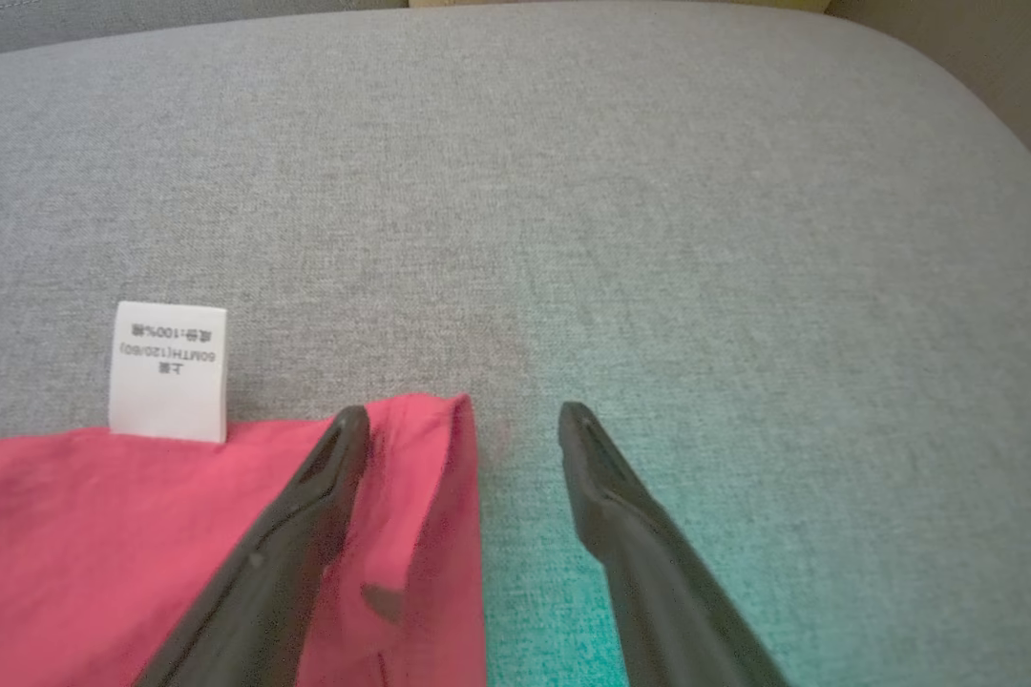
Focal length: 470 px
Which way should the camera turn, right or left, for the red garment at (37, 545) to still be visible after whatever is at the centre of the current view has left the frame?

left

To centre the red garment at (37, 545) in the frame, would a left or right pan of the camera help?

left

